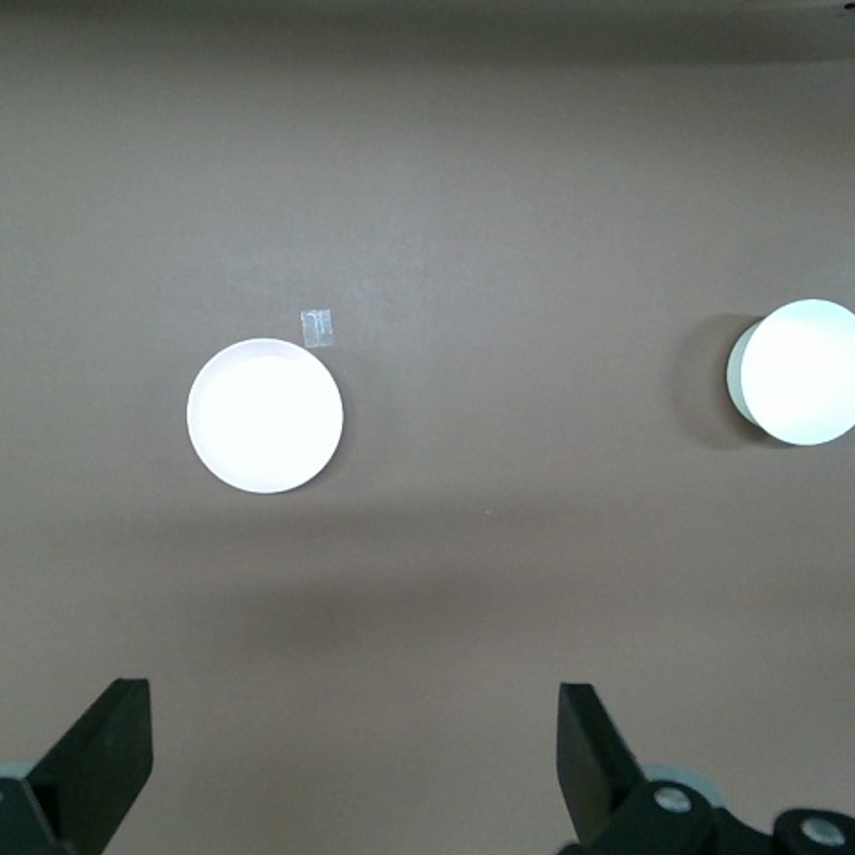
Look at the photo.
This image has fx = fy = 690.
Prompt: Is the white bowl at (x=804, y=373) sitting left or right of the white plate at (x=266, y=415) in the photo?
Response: right

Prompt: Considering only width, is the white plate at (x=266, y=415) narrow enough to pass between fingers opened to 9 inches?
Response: yes

